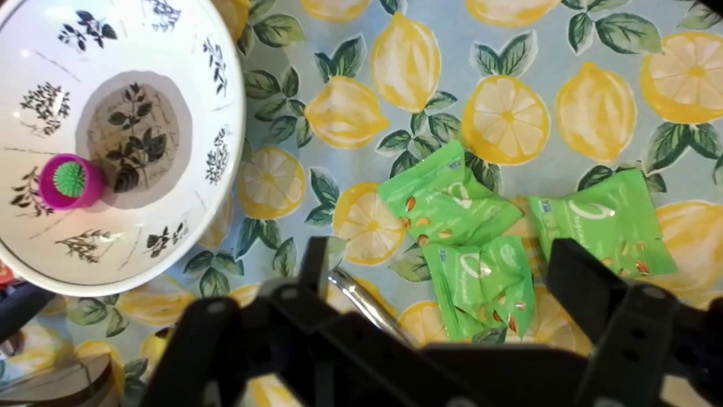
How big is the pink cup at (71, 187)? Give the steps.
True size: about 5.9 cm
Edge pixels: (71, 154), (71, 208)
Size in pixels = 208 - 154 = 54 px
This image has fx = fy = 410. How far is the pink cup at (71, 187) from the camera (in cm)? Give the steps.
Depth = focal length * true size / size in pixels = 410 * 5.9 / 54 = 44.8 cm
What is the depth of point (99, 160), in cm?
47.1
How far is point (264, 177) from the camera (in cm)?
42.5
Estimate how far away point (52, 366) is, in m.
0.484
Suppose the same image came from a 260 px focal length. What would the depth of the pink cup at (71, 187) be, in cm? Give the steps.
Depth = focal length * true size / size in pixels = 260 * 5.9 / 54 = 28.4 cm
